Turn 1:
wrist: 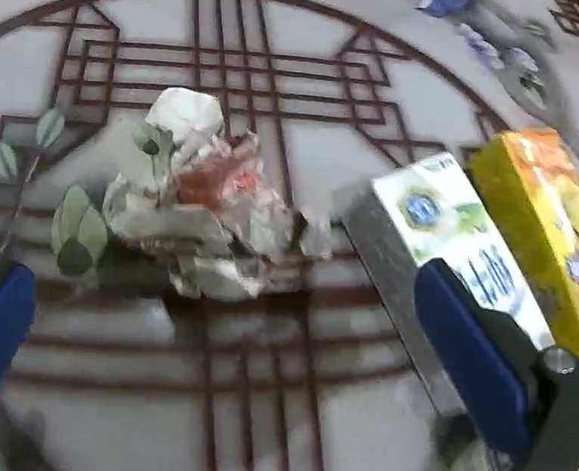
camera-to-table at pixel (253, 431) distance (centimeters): 18.0
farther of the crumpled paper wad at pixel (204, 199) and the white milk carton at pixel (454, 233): white milk carton
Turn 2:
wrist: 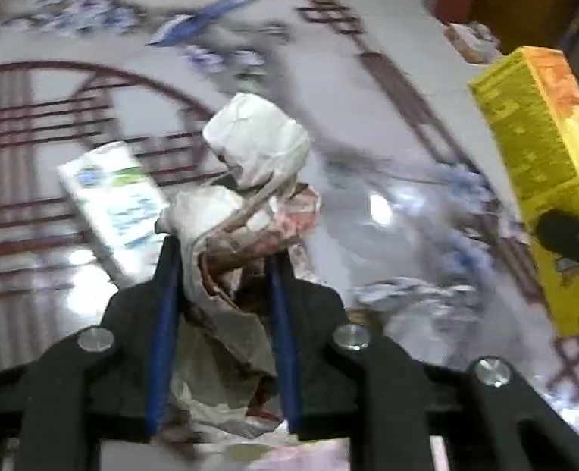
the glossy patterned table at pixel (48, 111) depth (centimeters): 37.4
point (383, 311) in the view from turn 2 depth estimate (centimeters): 36.4
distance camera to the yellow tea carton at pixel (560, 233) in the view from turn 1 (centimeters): 22.0
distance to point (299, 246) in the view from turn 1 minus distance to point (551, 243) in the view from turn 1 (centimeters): -3.3
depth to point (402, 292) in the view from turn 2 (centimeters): 37.7
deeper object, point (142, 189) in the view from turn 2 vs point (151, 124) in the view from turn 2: point (151, 124) in the view from turn 2
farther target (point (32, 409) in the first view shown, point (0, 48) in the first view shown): point (0, 48) in the first view shown
